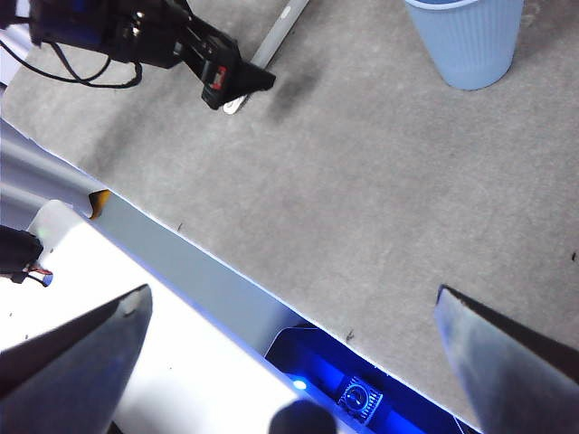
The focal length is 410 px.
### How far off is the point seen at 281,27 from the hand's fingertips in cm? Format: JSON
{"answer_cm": 37.7}

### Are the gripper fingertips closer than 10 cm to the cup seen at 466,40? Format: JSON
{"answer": false}

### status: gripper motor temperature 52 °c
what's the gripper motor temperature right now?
the gripper motor is at 52 °c.

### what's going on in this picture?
a wrist camera looks down at a grey surface with a blue cup on it, while a black robot arm reaches in from the upper left near a light-coloured stick-like object.

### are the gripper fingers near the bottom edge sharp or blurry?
blurry and out of focus

